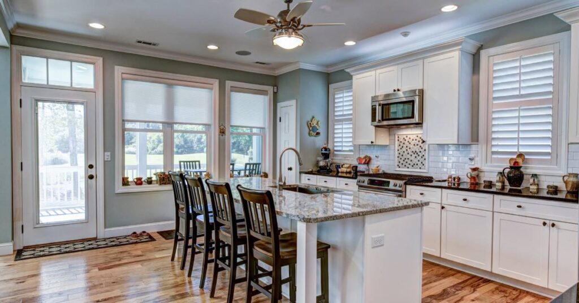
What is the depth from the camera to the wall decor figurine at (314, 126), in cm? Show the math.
Opposite edges: (312, 115), (316, 136)
Actual size parallel to the image plane: about 38.6 cm
Apparent size = sqrt((316 - 312)^2 + (136 - 115)^2) = 21 px
Focal length: about 330 px
Distance from the camera = focal length * actual size / apparent size = 330 * 38.6 / 21 = 606.6 cm
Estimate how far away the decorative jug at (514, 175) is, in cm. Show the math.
Opposite edges: (502, 174), (524, 174)
Actual size parallel to the image plane: about 22.7 cm
Apparent size = 524 - 502 = 22 px
Distance from the camera = focal length * actual size / apparent size = 330 * 22.7 / 22 = 340.5 cm
